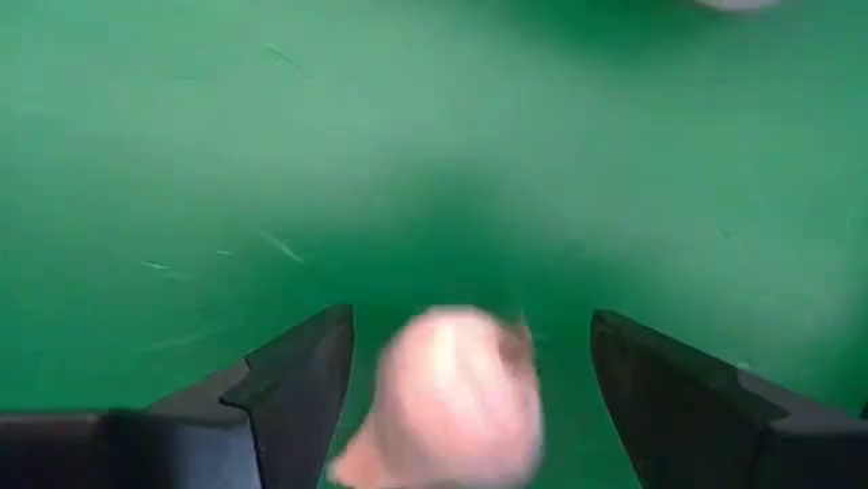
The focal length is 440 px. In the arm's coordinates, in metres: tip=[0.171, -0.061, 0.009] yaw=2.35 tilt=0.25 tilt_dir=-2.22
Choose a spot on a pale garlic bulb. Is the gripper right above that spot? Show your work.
Pale garlic bulb: at (455, 406)
Where the gripper would land: (474, 305)
Error right in the image: about -0.006 m
Error up in the image: about -0.017 m
Image right, in the arm's axes = (cos(yaw), sin(yaw)) = (cos(2.35), sin(2.35)) = (-0.703, 0.711)
Image up, in the arm's axes = (-sin(yaw), cos(yaw)) = (-0.711, -0.703)
Move = error right * image right + error up * image up = -0.006 * (-0.703, 0.711) + (-0.017) * (-0.711, -0.703) = (0.016, 0.008) m
New position = tip + move = (0.171, -0.061) + (0.016, 0.008) = (0.187, -0.053) m
Distance to move = sqrt(0.016^2 + 0.008^2) = 0.018 m
Lined up (within 0.02 m)? 0.018 < 0.02, so yes
